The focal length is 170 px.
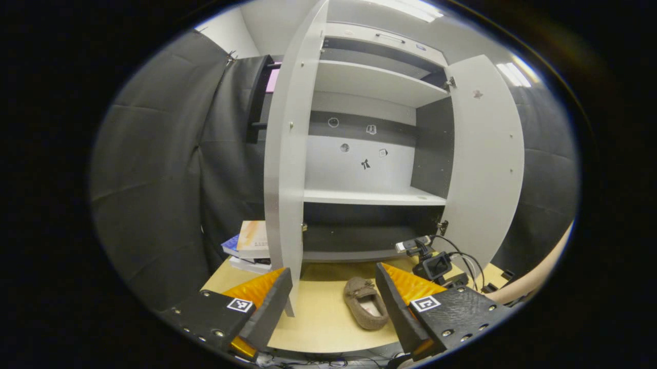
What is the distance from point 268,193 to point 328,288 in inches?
18.96

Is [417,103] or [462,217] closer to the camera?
[462,217]

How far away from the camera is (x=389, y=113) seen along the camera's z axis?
645 millimetres

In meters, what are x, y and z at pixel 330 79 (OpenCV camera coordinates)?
(0.003, -0.454, 0.479)

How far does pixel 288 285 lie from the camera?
12.8 cm

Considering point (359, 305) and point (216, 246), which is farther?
point (216, 246)

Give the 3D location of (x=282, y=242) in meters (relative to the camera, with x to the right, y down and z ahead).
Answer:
(-0.051, 0.066, 0.162)

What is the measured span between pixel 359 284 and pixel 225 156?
1.068 metres

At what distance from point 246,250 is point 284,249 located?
0.425 metres

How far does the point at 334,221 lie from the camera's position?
73.6 centimetres

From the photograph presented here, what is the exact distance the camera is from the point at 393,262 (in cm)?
55.1

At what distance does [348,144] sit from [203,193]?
3.354ft

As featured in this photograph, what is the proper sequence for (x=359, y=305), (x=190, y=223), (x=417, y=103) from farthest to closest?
1. (x=190, y=223)
2. (x=417, y=103)
3. (x=359, y=305)

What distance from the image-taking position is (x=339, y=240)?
0.580 metres

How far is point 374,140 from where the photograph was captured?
2.230 ft

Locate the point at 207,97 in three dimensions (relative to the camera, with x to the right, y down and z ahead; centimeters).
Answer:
(-87.7, -74.2, 75.0)

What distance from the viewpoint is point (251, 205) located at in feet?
3.213

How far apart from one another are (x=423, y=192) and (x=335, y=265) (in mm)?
475

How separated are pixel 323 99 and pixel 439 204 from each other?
26.20 inches

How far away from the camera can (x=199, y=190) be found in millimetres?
896

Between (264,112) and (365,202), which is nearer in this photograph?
(365,202)

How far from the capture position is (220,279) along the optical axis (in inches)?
15.44

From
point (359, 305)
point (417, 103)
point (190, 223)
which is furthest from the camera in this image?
point (190, 223)
